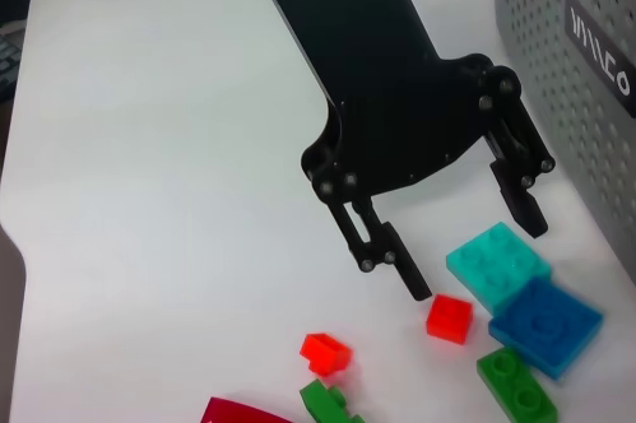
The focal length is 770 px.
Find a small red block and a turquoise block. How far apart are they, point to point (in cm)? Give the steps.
Small red block: pixel (448, 316), depth ≈ 32.3 cm
Turquoise block: pixel (496, 268), depth ≈ 32.9 cm
Difference across the image ≈ 2.9 cm
Depth difference = 32.9 - 32.3 = 0.6 cm
Straight-line distance = √(difference across the image² + depth difference²) = √(2.9² + 0.6²) = 3.0 cm
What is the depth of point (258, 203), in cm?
40.5
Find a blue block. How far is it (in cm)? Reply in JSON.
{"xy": [544, 324], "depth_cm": 30.8}
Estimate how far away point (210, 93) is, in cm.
47.8
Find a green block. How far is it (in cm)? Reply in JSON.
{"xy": [514, 380], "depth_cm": 29.7}
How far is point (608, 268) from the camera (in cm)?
32.9
